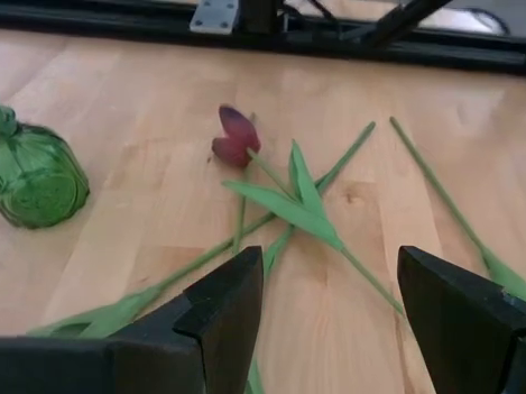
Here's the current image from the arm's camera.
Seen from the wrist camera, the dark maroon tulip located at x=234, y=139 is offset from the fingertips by 6 centimetres left.
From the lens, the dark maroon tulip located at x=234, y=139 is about 31 centimetres away.
